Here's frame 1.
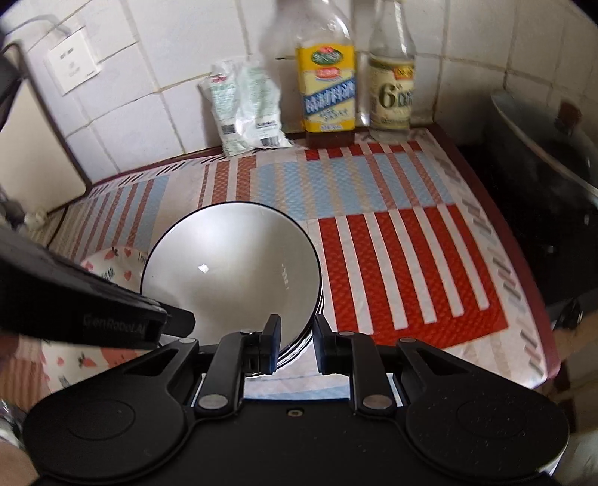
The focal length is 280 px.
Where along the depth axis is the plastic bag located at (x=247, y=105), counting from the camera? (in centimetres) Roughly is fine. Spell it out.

Thirty-five centimetres.

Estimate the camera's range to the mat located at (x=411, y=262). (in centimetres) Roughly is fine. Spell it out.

Twenty-eight centimetres.

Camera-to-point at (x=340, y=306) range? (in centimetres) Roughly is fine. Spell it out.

Twenty-six centimetres.

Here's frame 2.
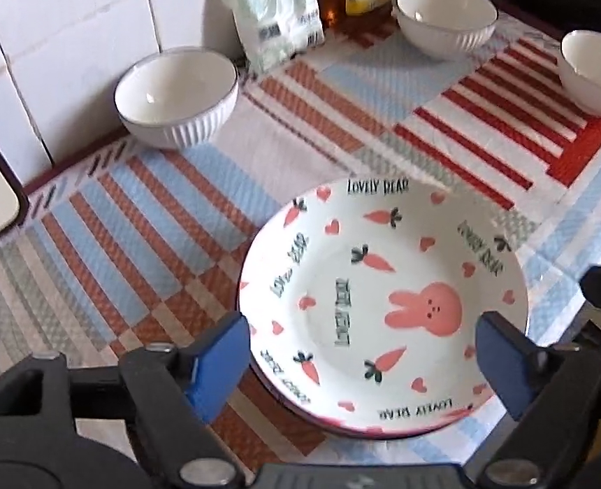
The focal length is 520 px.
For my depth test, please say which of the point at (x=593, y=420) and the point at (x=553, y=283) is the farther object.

The point at (x=553, y=283).

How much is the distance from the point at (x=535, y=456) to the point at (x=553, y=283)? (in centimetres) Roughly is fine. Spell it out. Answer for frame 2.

Thirty-eight centimetres.

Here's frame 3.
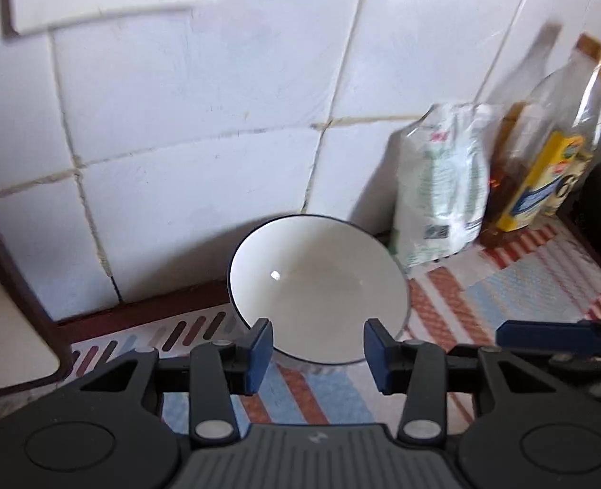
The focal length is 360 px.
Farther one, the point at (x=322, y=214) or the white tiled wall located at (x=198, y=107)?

The point at (x=322, y=214).

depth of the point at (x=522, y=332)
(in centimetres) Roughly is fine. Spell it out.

Sixteen centimetres.

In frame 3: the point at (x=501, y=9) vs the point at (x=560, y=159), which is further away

The point at (x=560, y=159).

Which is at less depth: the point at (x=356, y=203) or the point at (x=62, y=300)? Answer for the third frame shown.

The point at (x=62, y=300).

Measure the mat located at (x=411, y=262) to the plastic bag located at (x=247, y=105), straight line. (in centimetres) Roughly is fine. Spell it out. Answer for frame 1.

Thirty-one centimetres.

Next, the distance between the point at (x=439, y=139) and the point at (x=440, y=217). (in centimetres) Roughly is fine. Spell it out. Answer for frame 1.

Eighteen centimetres.

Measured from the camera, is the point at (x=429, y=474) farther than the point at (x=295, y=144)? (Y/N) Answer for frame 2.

N.

